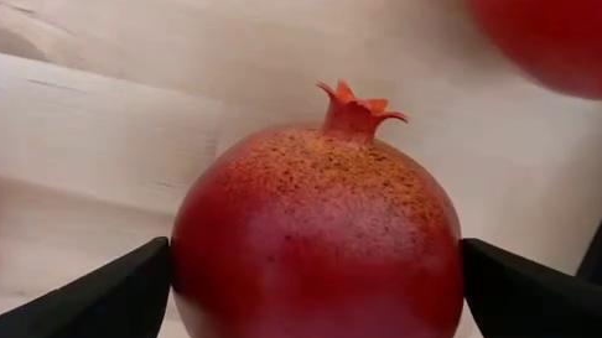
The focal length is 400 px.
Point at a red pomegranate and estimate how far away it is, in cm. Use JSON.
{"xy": [316, 270], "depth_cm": 7.9}
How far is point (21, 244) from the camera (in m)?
0.144
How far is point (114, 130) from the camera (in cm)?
13.4
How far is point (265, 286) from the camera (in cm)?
8.1
